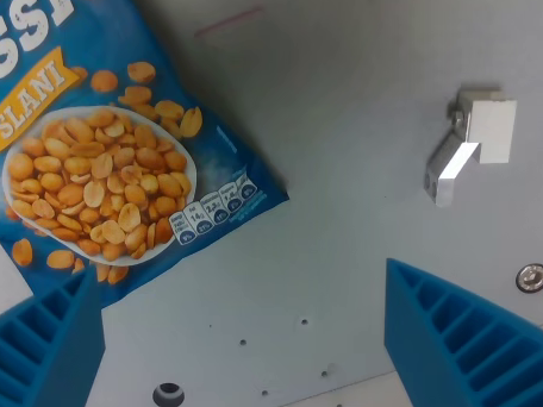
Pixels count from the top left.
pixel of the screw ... x=532, y=279
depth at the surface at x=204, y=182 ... 33.8 centimeters
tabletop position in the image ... x=363, y=208
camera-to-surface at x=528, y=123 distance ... 36.1 centimeters
